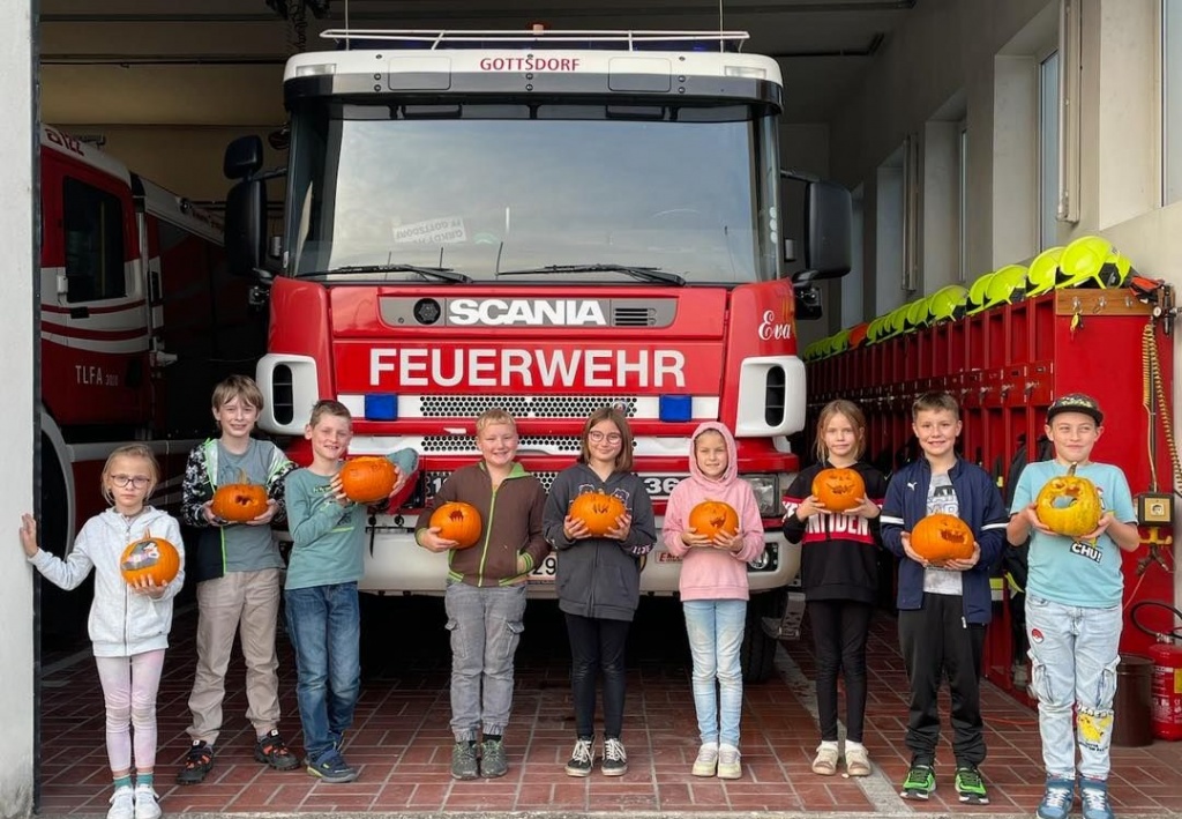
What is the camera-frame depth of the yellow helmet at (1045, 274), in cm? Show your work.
Edges: (1048, 249), (1037, 296)
Physical size across the view ≈ 26.1 cm
Apparent size = √((1048 - 1037)² + (296 - 249)²) = 48 px
Focal length ≈ 1210 px
Depth = focal length · physical size / apparent size = 1210 · 26.1 / 48 = 657.9 cm
